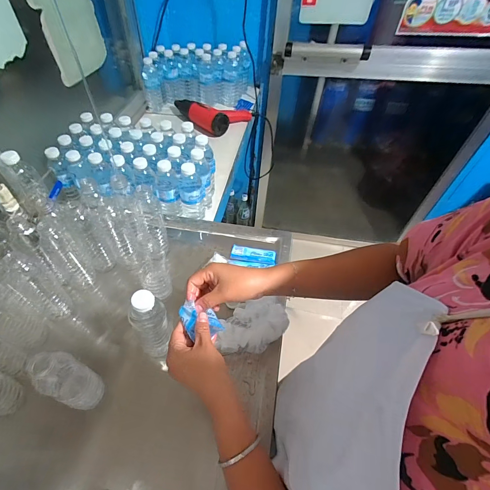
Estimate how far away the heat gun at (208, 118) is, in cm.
102.8
